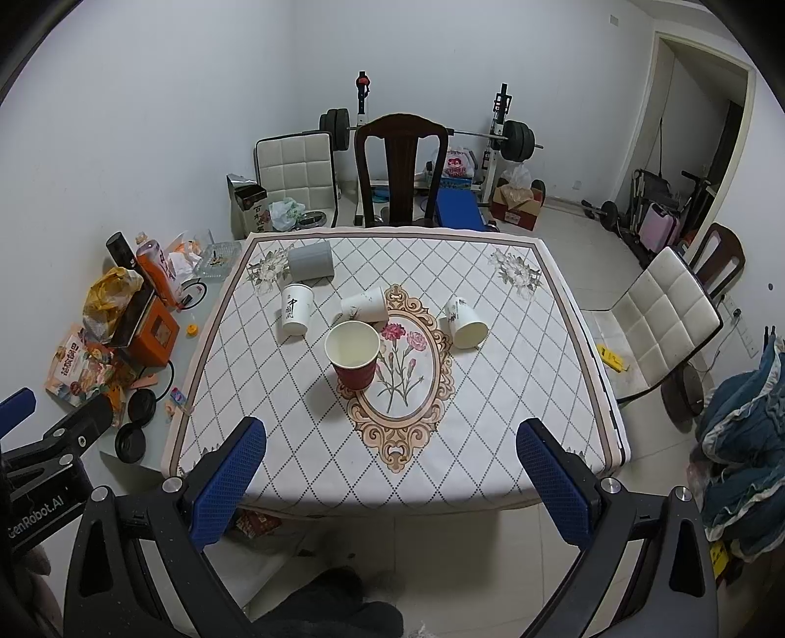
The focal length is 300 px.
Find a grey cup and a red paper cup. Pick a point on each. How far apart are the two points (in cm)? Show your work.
Grey cup: pixel (310, 261), depth ~ 65.9 cm
Red paper cup: pixel (354, 355), depth ~ 47.4 cm
Difference in the image plane ~ 23.3 cm
Depth difference = 65.9 - 47.4 = 18.5 cm
Total distance = sqrt(difference in the image plane**2 + depth difference**2) = sqrt(23.3**2 + 18.5**2) = 29.8 cm
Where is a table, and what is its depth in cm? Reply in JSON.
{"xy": [514, 393], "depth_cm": 54.2}
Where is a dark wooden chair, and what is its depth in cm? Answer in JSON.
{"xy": [399, 172], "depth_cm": 126.2}
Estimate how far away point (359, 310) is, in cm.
59.4
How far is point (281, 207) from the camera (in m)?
1.299
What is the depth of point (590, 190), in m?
2.318
